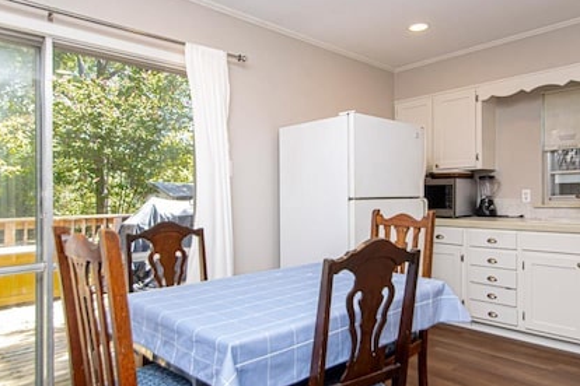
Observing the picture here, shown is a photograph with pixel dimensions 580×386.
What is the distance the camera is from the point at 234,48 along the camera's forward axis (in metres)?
3.19

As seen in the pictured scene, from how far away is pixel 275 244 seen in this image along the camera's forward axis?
3.42m

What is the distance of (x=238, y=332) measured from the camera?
132 centimetres

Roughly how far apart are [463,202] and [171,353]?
3206 mm

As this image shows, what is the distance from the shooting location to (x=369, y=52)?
4.00 metres

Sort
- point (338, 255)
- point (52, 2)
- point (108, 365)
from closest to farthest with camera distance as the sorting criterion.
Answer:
1. point (108, 365)
2. point (52, 2)
3. point (338, 255)

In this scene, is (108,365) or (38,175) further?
(38,175)

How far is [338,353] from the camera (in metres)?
1.45

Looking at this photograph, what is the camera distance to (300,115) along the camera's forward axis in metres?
3.62

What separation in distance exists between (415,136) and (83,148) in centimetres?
231

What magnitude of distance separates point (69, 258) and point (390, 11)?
2.70 metres

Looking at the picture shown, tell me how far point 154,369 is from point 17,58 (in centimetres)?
181

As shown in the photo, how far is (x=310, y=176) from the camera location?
10.4ft

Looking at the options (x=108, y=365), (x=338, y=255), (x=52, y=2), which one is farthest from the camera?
(x=338, y=255)

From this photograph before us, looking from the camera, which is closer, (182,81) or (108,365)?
(108,365)

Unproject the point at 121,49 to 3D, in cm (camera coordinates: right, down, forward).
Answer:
(-97, -84, 265)

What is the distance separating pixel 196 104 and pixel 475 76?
2.50 m

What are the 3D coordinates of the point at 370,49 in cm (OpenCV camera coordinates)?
(73, -129, 393)

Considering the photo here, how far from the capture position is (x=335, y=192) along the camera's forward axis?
9.84 feet

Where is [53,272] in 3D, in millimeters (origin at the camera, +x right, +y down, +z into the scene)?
(-1244, 420, 2448)

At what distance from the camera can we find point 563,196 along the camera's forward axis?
3.56 meters

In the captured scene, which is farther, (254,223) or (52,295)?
(254,223)

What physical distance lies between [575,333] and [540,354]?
0.28 metres
